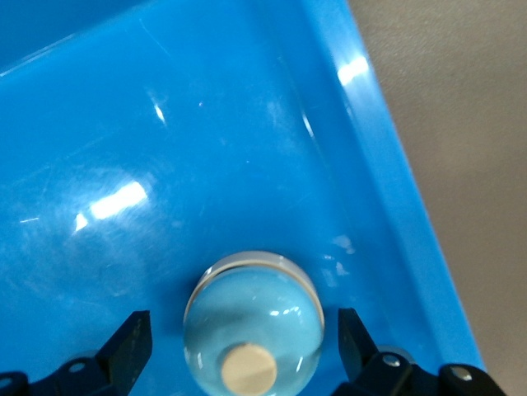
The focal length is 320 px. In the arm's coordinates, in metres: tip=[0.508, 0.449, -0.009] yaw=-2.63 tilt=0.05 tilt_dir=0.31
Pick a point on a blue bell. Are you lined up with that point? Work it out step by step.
Blue bell: pixel (251, 331)
Going straight down, the gripper lands at: (244, 315)
Gap right in the picture: about 0.007 m
Gap up in the picture: about 0.013 m, ignoring height (the point only appears below the landing spot because of the viewpoint)
Picture right, in the arm's axes = (cos(yaw), sin(yaw)) = (cos(-2.63), sin(-2.63)) = (-0.872, -0.490)
Picture up, in the arm's axes = (-sin(yaw), cos(yaw)) = (0.490, -0.872)
Move = gap right * picture right + gap up * picture up = 0.007 * (-0.872, -0.490) + 0.013 * (0.490, -0.872) = (0.000, -0.015) m
Goal = tip + move = (0.508, 0.449) + (0.000, -0.015) = (0.508, 0.434) m
Distance to move = sqrt(0.000^2 + (-0.015)^2) = 0.015 m
Lined up (within 0.02 m)? 0.015 < 0.02, so yes
